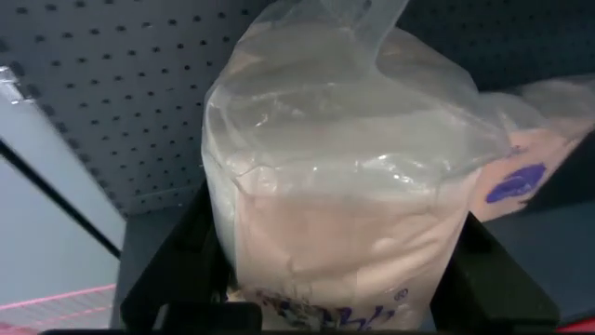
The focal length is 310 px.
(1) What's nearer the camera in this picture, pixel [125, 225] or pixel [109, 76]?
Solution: pixel [109, 76]
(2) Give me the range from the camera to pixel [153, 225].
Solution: about 484 millimeters
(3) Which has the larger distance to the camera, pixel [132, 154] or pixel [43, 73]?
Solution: pixel [132, 154]
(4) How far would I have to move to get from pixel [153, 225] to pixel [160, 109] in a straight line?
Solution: about 202 millimeters
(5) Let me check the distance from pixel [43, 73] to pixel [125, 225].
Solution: about 276 millimeters
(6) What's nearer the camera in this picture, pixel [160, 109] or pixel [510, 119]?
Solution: pixel [510, 119]
